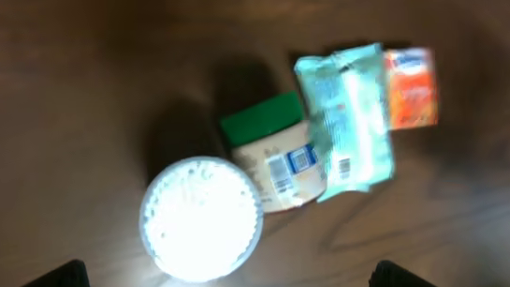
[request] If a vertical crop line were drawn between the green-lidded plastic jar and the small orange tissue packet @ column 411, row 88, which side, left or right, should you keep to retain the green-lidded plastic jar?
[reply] left
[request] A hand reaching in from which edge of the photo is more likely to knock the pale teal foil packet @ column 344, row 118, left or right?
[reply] right
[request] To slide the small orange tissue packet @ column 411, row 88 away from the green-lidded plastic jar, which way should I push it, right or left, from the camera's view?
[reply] right
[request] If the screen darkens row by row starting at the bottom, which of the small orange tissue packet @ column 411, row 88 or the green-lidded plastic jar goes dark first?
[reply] the green-lidded plastic jar
